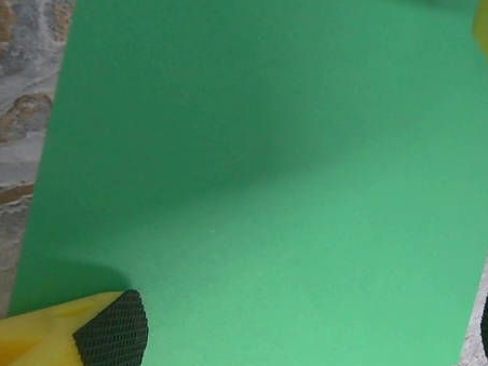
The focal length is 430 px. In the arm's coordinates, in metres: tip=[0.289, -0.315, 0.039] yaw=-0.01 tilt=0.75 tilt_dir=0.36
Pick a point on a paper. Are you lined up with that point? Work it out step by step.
Paper: pixel (280, 165)
Where the gripper would land if lowered straight down: (247, 271)
Gap right in the picture ≈ 0.010 m
Gap up in the picture ≈ 0.027 m
Picture right, in the arm's axes = (cos(yaw), sin(yaw)) = (cos(-0.01), sin(-0.01)) = (1.000, -0.010)
Picture up, in the arm's axes = (-sin(yaw), cos(yaw)) = (0.010, 1.000)
Move = gap right × picture right + gap up × picture up = 0.010 × (1.000, -0.010) + 0.027 × (0.010, 1.000) = (0.010, 0.027) m
New position = tip + move = (0.289, -0.315) + (0.010, 0.027) = (0.299, -0.288) m
Distance to move = √(0.010² + 0.027²) = 0.029 m
Lined up (within 0.02 m)? 0.029 ≥ 0.02, so no
